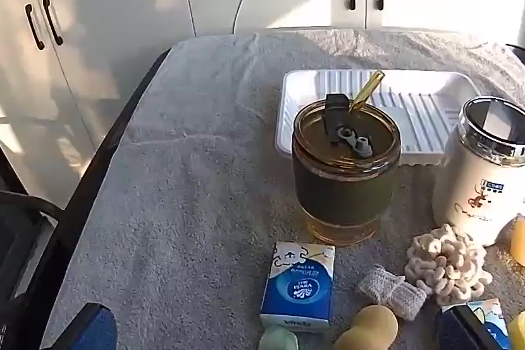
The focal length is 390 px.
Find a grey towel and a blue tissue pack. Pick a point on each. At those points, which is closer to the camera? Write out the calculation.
Grey towel: pixel (195, 202), depth ≈ 41.2 cm
Blue tissue pack: pixel (297, 300), depth ≈ 29.3 cm
Comparison: 29.3 < 41.2
Closer: blue tissue pack
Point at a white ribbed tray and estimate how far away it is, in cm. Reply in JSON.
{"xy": [424, 102], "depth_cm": 51.3}
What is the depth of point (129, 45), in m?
0.841
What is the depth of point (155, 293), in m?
0.336
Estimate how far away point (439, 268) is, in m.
0.297
